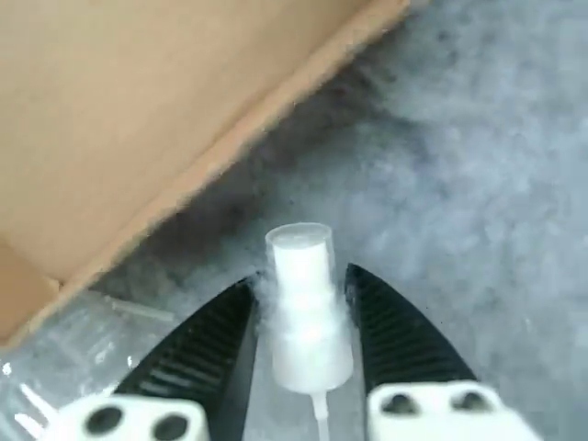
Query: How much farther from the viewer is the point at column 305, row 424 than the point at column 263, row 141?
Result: 3.9 cm.
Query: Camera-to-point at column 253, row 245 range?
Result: 13.0 cm.
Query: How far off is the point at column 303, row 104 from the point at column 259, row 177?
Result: 2.4 cm.
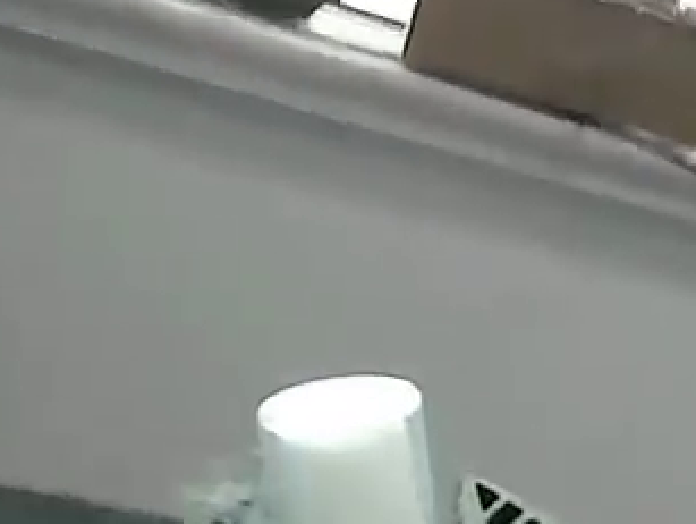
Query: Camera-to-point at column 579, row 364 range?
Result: 52.1 cm.
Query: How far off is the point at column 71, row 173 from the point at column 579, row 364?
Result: 26.5 cm.
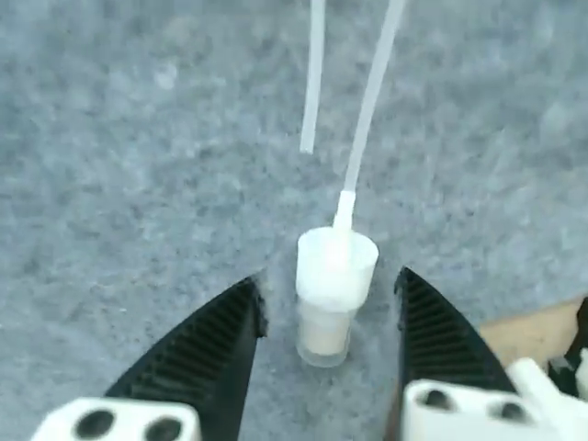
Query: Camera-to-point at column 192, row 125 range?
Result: 11.8 cm.
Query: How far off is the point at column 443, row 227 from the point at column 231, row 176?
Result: 6.6 cm.
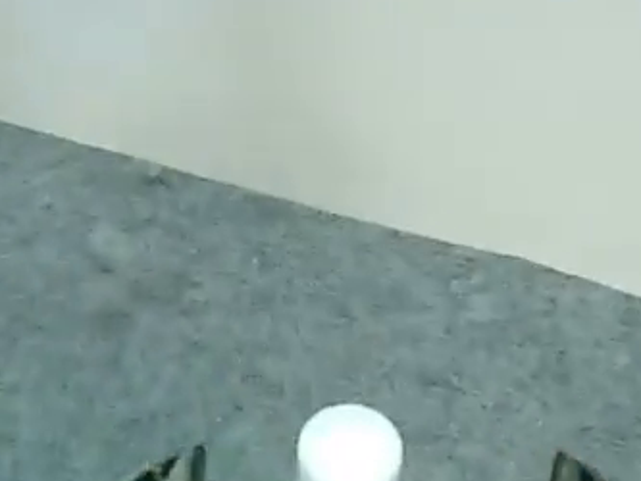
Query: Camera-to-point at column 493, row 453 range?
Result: 30.1 cm.
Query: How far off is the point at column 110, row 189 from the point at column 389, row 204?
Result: 12.2 cm.
